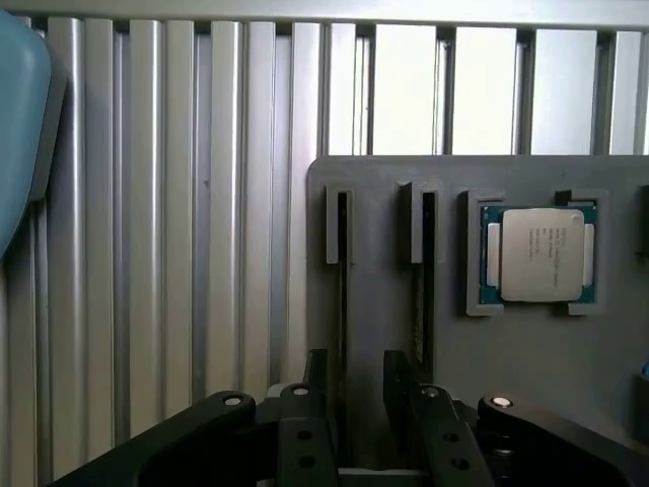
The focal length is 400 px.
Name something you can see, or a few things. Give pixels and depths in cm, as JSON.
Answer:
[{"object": "ribbed aluminium table", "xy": [153, 254], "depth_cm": 20.2}, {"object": "flat grey plastic parts tray", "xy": [377, 294], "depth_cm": 19.5}, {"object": "ram", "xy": [341, 305], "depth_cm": 18.9}, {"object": "square silver-lidded processor chip", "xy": [538, 254], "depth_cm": 17.9}]

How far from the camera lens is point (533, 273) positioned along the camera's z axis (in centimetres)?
18.0

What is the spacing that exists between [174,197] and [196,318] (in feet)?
0.205

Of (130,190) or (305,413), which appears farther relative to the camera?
(130,190)

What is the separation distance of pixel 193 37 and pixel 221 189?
0.077 m

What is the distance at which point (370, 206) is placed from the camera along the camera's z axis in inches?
7.63

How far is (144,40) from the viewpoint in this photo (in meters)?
0.197

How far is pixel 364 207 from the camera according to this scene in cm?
19.4

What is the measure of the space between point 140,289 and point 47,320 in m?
0.052

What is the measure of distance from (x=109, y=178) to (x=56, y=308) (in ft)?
0.239

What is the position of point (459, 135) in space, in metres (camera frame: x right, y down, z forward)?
(0.068, -0.056, 0.199)

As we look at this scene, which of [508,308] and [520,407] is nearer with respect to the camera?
[520,407]

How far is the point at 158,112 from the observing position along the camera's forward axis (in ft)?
0.656

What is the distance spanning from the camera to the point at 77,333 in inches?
7.98

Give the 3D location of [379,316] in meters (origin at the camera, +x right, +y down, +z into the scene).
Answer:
(0.027, 0.033, 0.195)

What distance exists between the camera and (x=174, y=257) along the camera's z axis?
0.203 m

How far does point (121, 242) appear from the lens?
20.4cm
